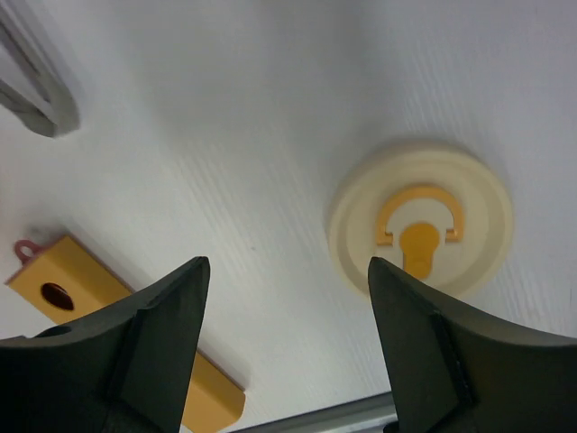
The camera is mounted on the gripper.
Of pixel [254, 225] and pixel [272, 46], which lies nearer to the camera?
A) pixel [254, 225]
B) pixel [272, 46]
B)
What's the distance between pixel [30, 193] and pixel [474, 233]?
A) 0.564 m
B) 0.305 m
B)
Tell me if pixel [271, 152] is nearer to the camera than 0.5 m.
A) Yes
B) No
A)
please estimate depth for pixel [474, 233]
A) 0.116 m
B) 0.229 m
B)
Does pixel [439, 130] sit beyond the 0.3 m mark from the camera?
A) Yes
B) No
B)
